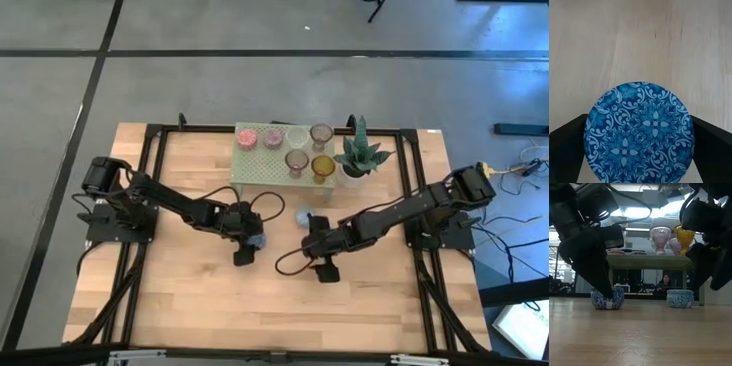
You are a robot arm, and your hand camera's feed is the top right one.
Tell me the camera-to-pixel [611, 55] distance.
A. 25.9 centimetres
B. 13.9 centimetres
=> B
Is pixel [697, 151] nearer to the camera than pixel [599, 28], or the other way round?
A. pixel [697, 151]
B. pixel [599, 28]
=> A
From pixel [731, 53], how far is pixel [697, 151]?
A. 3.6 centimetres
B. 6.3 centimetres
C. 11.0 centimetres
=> C
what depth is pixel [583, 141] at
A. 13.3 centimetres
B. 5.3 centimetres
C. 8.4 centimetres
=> C
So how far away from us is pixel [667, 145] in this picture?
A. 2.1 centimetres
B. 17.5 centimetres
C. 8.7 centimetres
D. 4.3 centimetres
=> C
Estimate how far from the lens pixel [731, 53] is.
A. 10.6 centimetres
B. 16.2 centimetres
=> B
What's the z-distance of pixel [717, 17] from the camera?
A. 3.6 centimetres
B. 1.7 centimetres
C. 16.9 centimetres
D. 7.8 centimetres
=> C
